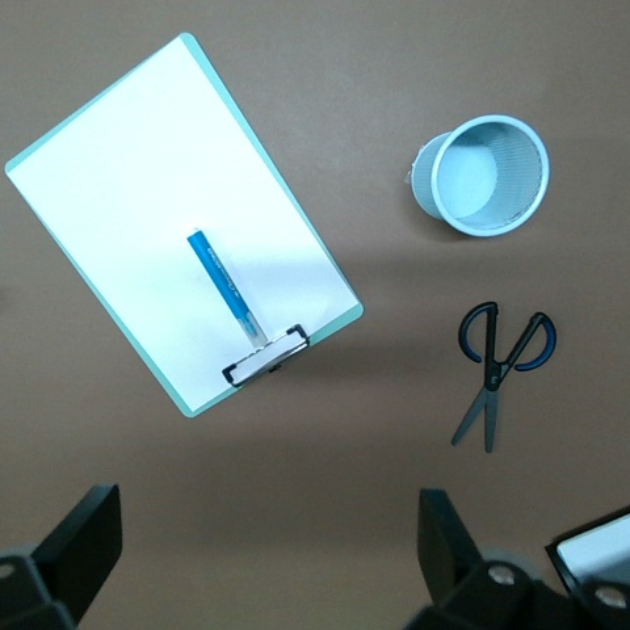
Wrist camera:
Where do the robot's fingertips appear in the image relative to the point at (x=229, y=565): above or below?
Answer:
The robot's fingertips appear above the point at (x=229, y=565) in the image.
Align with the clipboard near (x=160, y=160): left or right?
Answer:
Going by the photo, left.
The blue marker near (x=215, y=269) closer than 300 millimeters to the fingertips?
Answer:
No
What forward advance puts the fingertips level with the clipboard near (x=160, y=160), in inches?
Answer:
I'd say 13.4 inches.
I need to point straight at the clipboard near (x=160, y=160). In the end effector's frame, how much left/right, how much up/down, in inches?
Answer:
To line the gripper up with the clipboard near (x=160, y=160) in its own frame, it should move 4.9 inches left and 6.7 inches up.
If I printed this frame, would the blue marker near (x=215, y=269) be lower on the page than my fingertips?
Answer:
No.
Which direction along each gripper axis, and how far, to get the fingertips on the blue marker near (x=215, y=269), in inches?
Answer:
Go 2.9 inches left, 2.7 inches up and 13.3 inches forward.
